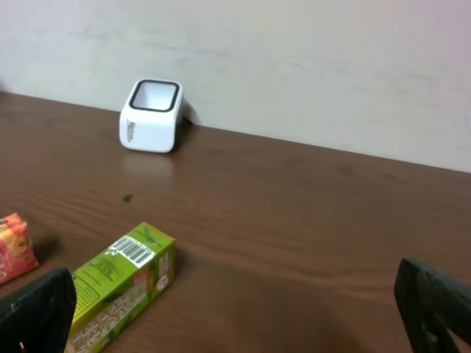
<question>Estimate the position of the white scanner with respect to the gripper's fingertips: three numbers x, y, z in centimetres, camera axes x right, y down, z forward.</question>
<answer>[-11.7, -13.5, 39.1]</answer>
